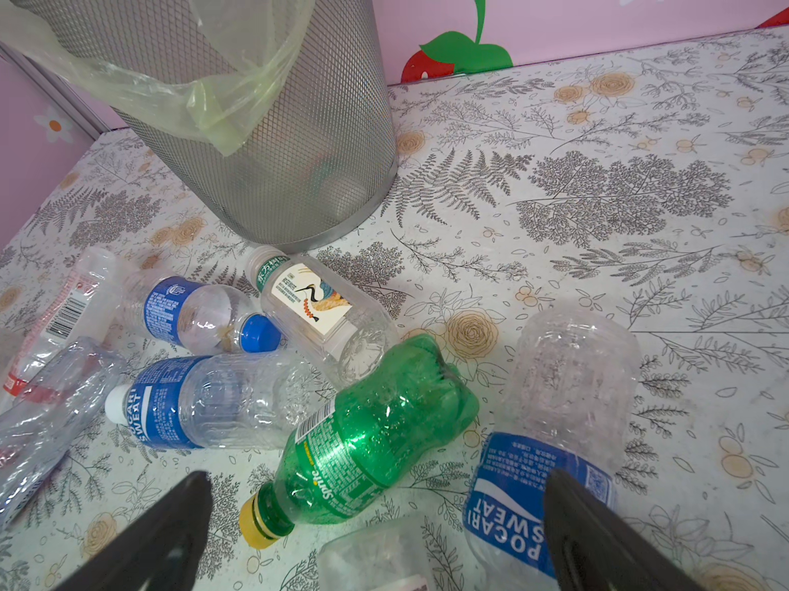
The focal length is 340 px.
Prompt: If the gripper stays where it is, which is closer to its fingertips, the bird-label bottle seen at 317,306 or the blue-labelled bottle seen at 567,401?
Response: blue-labelled bottle

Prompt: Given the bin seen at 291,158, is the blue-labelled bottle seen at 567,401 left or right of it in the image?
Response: right

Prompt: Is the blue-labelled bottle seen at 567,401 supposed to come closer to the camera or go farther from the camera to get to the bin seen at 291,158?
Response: farther

